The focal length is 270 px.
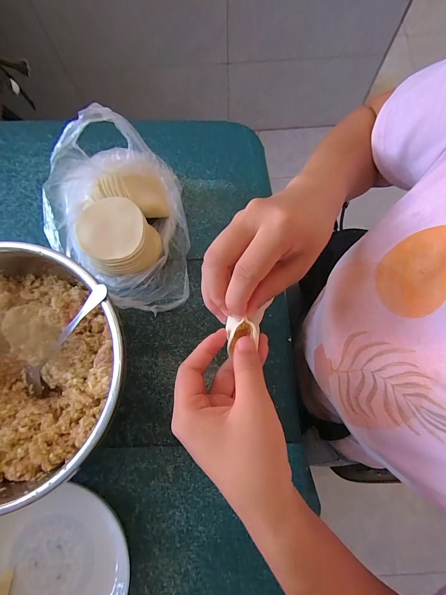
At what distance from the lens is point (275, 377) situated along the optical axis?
351 millimetres

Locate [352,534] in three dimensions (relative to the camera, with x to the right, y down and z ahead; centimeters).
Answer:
(48.2, 88.1, 89.7)

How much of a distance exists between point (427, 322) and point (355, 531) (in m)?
1.16

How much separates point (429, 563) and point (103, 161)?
1482 millimetres

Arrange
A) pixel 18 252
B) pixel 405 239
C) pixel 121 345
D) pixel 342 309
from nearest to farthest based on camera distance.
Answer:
pixel 405 239 < pixel 342 309 < pixel 121 345 < pixel 18 252

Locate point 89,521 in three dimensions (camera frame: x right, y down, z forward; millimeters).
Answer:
(-157, 267, 297)

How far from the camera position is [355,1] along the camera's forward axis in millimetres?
1010

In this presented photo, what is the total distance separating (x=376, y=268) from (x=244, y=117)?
4.430 feet

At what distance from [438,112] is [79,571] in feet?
1.90

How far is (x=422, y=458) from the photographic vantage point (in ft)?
0.57

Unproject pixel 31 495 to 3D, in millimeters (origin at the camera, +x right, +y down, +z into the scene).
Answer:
(-169, 176, 226)

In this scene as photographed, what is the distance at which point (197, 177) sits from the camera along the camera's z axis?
17.74 inches

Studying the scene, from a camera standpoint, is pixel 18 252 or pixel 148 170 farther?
pixel 148 170

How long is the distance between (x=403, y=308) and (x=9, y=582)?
496 millimetres

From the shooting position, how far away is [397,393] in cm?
19.0

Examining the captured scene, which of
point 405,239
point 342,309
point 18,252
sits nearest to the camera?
point 405,239

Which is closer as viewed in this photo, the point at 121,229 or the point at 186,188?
the point at 121,229

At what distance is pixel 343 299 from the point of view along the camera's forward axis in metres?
0.25

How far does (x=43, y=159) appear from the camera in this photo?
464mm

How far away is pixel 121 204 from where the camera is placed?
36.2 cm

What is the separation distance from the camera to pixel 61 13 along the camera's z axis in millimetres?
968

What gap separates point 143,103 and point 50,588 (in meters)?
1.47

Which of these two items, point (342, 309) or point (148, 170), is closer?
point (342, 309)
